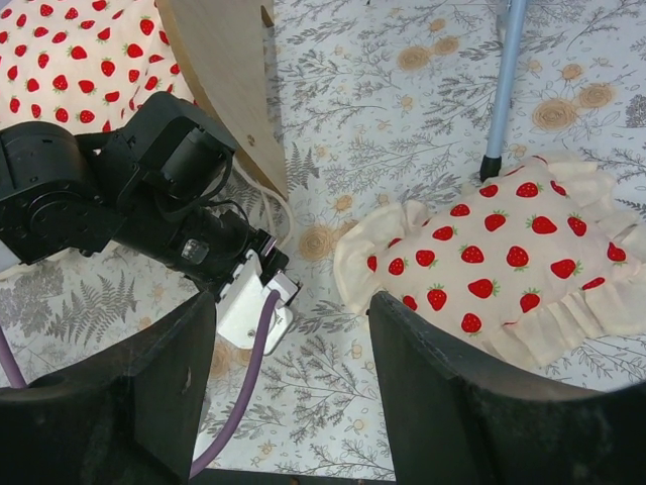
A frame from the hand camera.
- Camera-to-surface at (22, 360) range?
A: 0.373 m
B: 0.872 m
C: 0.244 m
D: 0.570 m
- D: 0.570 m
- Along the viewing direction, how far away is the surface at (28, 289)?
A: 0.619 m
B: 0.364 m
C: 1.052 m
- A: 0.619 m
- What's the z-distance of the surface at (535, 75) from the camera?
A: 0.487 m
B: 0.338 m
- A: 0.487 m
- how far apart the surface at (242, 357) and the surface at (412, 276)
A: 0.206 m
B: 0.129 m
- A: 0.206 m
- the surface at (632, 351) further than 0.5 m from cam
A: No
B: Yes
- A: No
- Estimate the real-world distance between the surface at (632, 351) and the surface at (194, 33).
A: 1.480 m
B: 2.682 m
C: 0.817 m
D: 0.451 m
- D: 0.451 m
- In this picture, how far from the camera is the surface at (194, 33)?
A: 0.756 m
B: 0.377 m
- B: 0.377 m
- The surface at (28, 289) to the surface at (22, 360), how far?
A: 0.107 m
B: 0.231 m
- A: 0.107 m
